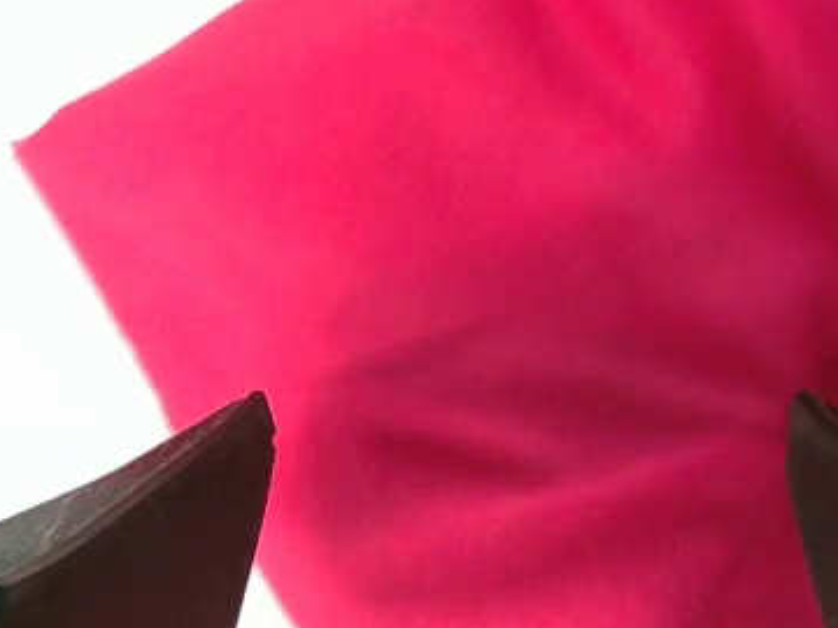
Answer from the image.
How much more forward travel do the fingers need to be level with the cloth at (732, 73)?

27 millimeters more.

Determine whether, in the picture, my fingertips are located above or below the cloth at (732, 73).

The fingertips appear below the cloth at (732, 73) in the picture.

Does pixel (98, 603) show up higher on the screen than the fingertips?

No.

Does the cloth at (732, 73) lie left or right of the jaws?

Hmm, right.

